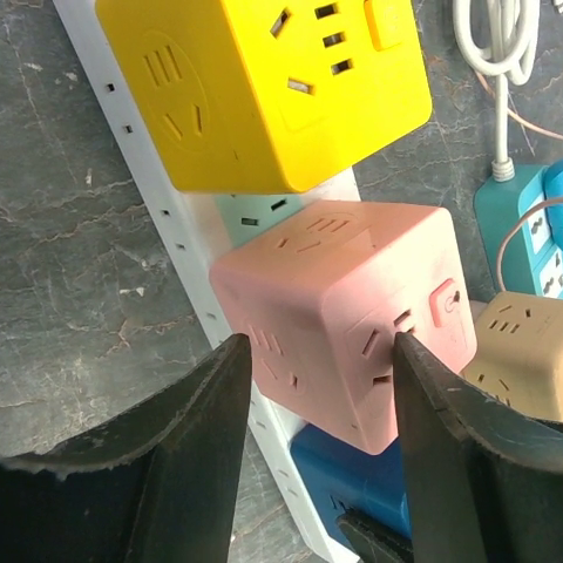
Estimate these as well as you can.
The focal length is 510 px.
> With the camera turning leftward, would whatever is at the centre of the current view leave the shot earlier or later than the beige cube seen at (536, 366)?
Later
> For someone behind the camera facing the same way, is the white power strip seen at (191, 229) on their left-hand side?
Yes
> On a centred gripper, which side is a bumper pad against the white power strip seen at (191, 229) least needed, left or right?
Right
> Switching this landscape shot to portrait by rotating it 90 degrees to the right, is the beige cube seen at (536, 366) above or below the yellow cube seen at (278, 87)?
Below
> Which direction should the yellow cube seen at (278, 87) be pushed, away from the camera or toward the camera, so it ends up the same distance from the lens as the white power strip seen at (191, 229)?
Away from the camera
